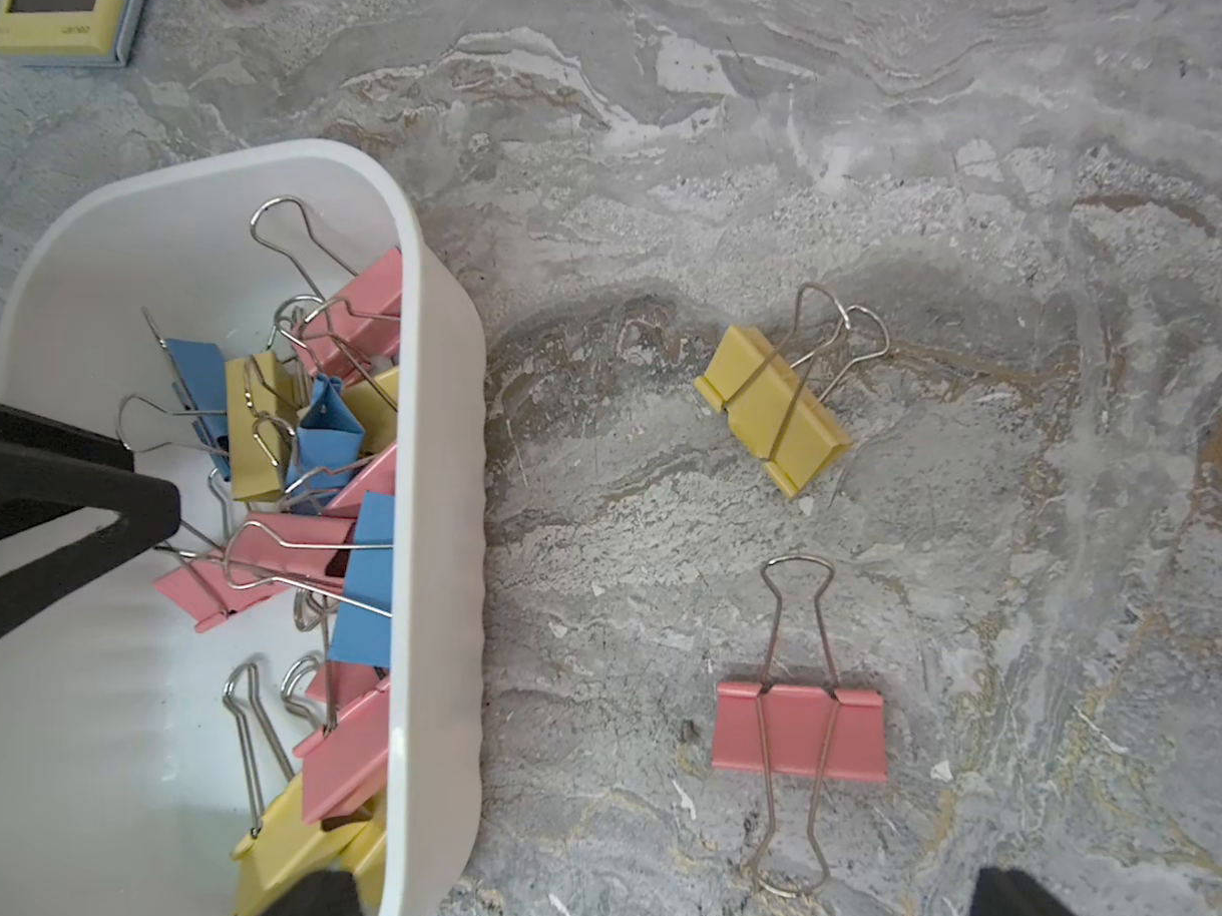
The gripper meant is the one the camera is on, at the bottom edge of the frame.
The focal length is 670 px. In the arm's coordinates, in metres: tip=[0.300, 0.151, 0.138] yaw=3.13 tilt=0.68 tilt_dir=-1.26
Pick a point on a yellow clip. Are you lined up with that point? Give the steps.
Yellow clip: at (771, 408)
Spot straight below the gripper: (765, 772)
Offset right in the picture ~ 0.004 m
Offset up in the picture ~ 0.104 m
Picture right, in the arm's axes = (cos(yaw), sin(yaw)) = (cos(3.13), sin(3.13)) = (-1.000, 0.012)
Picture up, in the arm's axes = (-sin(yaw), cos(yaw)) = (-0.012, -1.000)
Move = offset right * picture right + offset up * picture up = 0.004 * (-1.000, 0.012) + 0.104 * (-0.012, -1.000) = (-0.005, -0.104) m
Goal = tip + move = (0.300, 0.151) + (-0.005, -0.104) = (0.295, 0.047) m
Length of the move = sqrt((-0.005)**2 + (-0.104)**2) = 0.104 m
Lined up (within 0.02 m)? 0.104 >= 0.02, so no
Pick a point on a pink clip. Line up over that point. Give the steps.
Pink clip: at (799, 732)
Spot straight below the gripper: (765, 772)
Offset right in the picture ~ 0.010 m
Offset up in the picture ~ 0.010 m
Picture right, in the arm's axes = (cos(yaw), sin(yaw)) = (cos(3.13), sin(3.13)) = (-1.000, 0.012)
Picture up, in the arm's axes = (-sin(yaw), cos(yaw)) = (-0.012, -1.000)
Move = offset right * picture right + offset up * picture up = 0.010 * (-1.000, 0.012) + 0.010 * (-0.012, -1.000) = (-0.010, -0.010) m
Goal = tip + move = (0.300, 0.151) + (-0.010, -0.010) = (0.290, 0.141) m
Length of the move = sqrt((-0.010)**2 + (-0.010)**2) = 0.014 m
Lined up already (within 0.02 m)? 0.014 < 0.02, so yes
